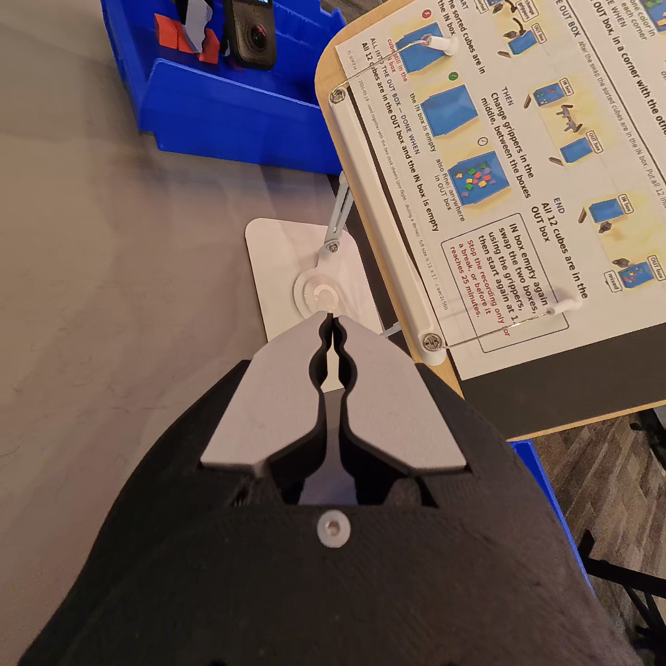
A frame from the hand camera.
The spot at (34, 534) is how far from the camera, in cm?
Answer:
18.4 centimeters
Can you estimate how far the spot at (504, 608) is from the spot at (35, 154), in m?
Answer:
0.411 meters
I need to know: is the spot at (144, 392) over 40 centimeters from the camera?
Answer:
no
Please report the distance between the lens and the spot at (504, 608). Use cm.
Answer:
4.1 centimeters
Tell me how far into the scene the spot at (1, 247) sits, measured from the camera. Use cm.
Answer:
22.0 centimeters
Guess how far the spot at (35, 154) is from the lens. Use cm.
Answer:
25.0 centimeters
